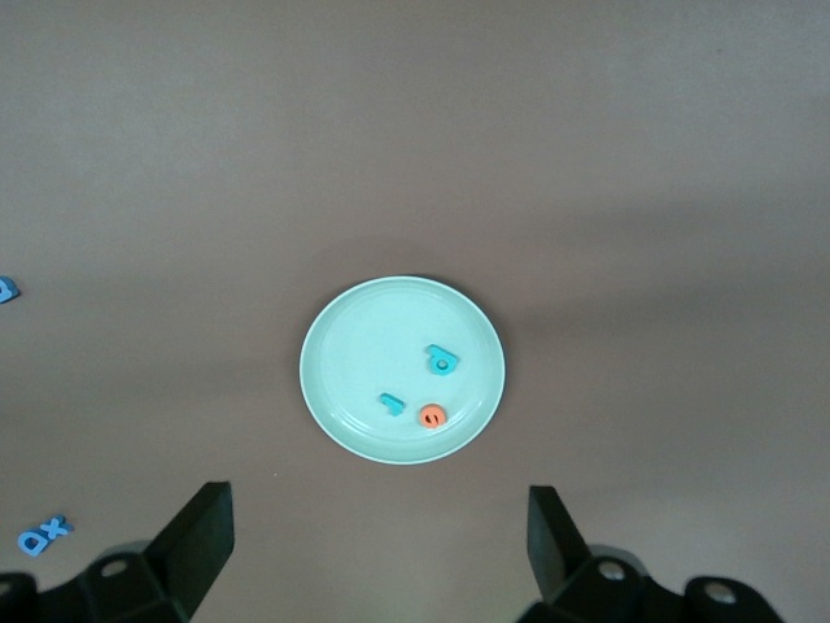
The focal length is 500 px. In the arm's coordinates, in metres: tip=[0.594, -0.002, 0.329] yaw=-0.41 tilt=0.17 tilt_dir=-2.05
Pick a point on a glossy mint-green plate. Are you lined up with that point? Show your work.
Glossy mint-green plate: pixel (370, 338)
Where the gripper would land: (406, 282)
Error right in the picture: about -0.037 m
Error up in the picture: about -0.058 m
Picture right, in the arm's axes = (cos(yaw), sin(yaw)) = (cos(-0.41), sin(-0.41)) = (0.917, -0.399)
Picture up, in the arm's axes = (-sin(yaw), cos(yaw)) = (0.399, 0.917)
Move = error right * picture right + error up * picture up = -0.037 * (0.917, -0.399) + (-0.058) * (0.399, 0.917) = (-0.057, -0.038) m
New position = tip + move = (0.594, -0.002) + (-0.057, -0.038) = (0.537, -0.040) m
Distance to move = sqrt((-0.057)^2 + (-0.038)^2) = 0.069 m
Lined up (within 0.02 m)? 0.069 >= 0.02, so no
